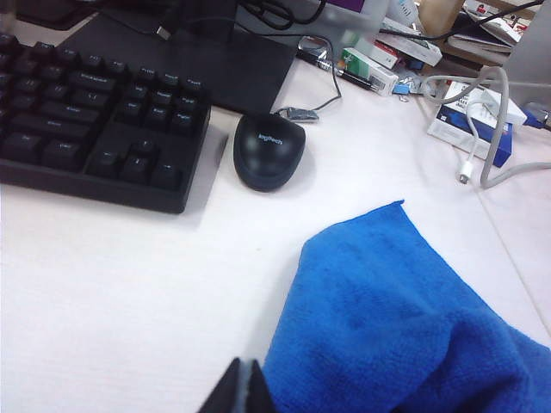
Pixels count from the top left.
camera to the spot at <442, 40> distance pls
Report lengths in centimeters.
63.0
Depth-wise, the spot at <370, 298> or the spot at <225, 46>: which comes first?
spot at <370, 298>
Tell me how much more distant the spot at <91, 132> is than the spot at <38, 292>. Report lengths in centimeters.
6.3
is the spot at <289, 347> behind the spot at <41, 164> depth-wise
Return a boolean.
false
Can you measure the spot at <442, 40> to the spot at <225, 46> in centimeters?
35.6
